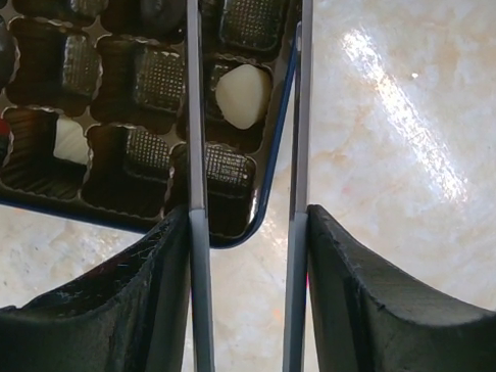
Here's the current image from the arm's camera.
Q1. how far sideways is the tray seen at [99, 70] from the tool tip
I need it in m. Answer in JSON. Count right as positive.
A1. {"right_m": -0.076}

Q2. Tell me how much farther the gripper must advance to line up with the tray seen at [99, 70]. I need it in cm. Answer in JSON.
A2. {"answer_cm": 8.8}

